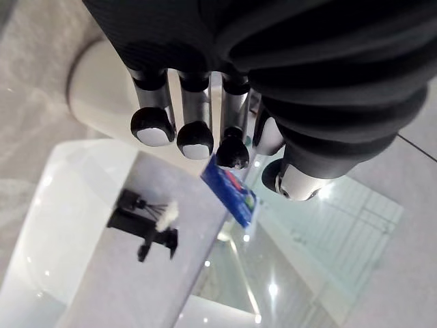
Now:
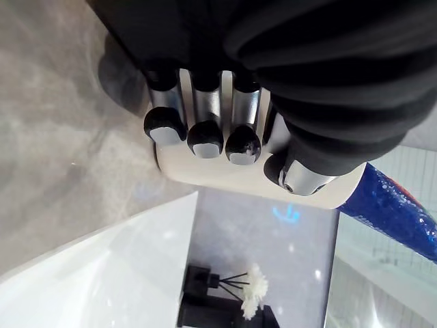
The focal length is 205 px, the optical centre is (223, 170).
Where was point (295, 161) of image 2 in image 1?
on the gripper
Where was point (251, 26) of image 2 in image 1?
on the gripper
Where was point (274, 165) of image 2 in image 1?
on the gripper
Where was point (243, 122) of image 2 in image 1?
moved
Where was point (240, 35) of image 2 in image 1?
on the gripper
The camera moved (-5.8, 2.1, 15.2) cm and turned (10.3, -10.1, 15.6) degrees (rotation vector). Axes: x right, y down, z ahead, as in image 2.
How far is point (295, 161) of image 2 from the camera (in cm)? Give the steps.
Match in image 1: it moves with the camera, so can't triangulate
Estimated depth ≈ 8.9 cm
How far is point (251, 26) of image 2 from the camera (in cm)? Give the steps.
Match in image 1: it moves with the camera, so can't triangulate
Estimated depth ≈ 5.2 cm
